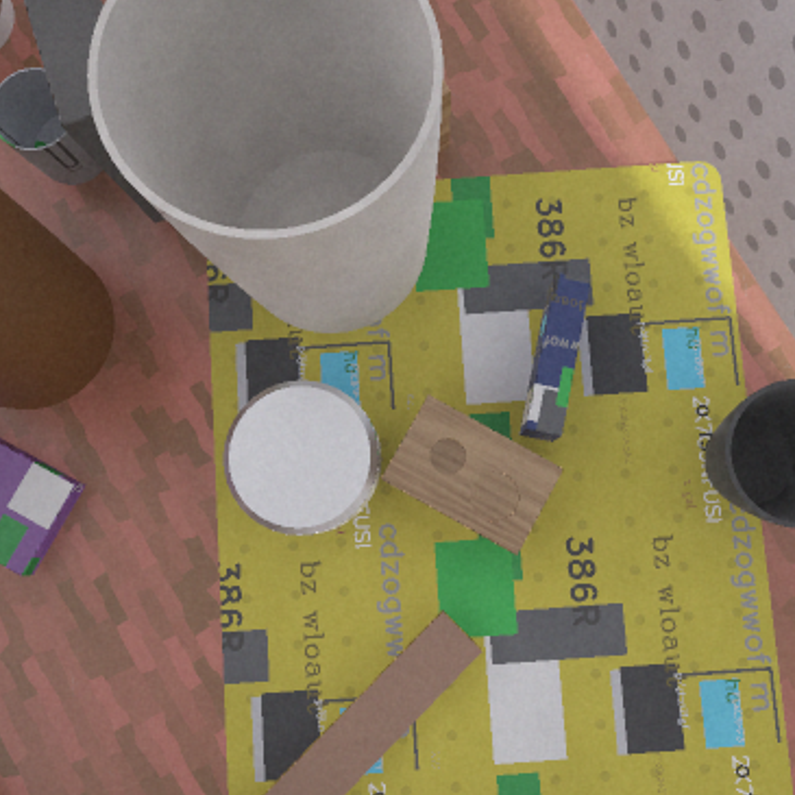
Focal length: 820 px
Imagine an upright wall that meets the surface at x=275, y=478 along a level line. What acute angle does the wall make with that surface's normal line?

0°.

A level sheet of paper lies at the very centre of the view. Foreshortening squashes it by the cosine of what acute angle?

8°.

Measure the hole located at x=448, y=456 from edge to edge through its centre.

0.8 in.

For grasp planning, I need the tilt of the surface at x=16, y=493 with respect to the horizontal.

0°.

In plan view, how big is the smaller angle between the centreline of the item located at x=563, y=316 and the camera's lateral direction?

78°.

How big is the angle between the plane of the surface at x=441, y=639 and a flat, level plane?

0°.

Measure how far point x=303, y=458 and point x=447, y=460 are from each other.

3.1 in.

